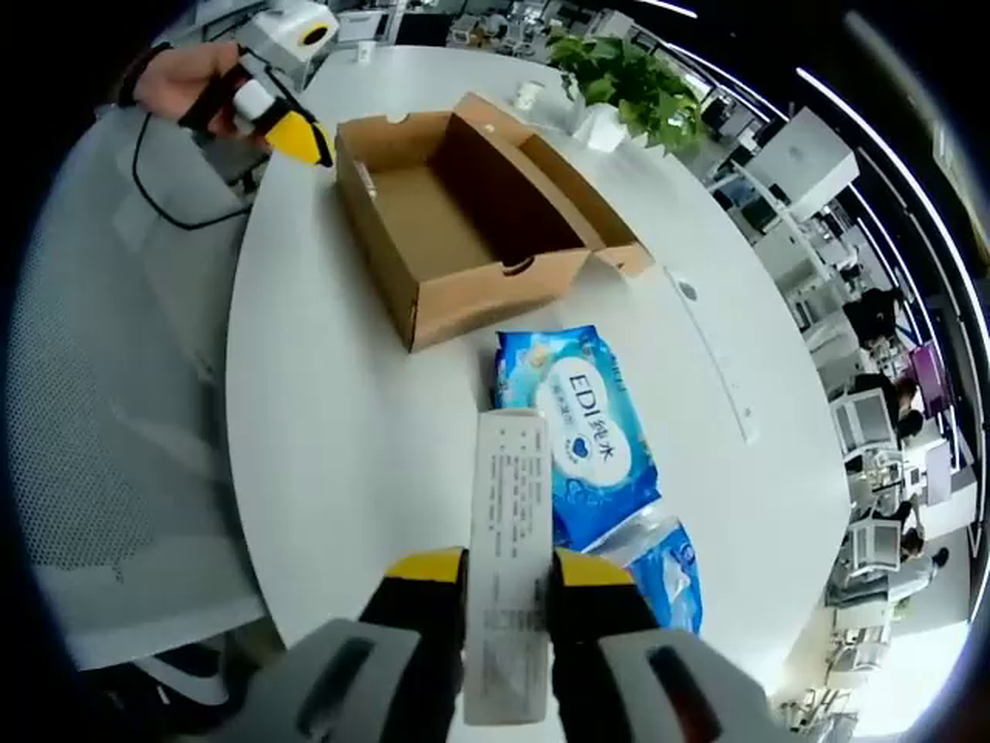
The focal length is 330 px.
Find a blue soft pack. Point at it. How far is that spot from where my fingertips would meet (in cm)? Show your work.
Where the fingertips would meet: at (536, 531), depth ≈ 12.8 cm
Blue soft pack: at (562, 375), depth ≈ 26.3 cm
Forward = object depth - fingertip depth = 26.3 - 12.8 = 13.5 cm
Right of the fingertips ≈ 3.2 cm
Down from the fingertips ≈ -7.4 cm
Straight-line distance = √(forward² + right² + down²) = √(13.5² + 3.2² + (-7.4)²) = 15.7 cm
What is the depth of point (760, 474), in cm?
36.5
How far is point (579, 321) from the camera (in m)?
0.335
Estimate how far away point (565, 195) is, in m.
0.405
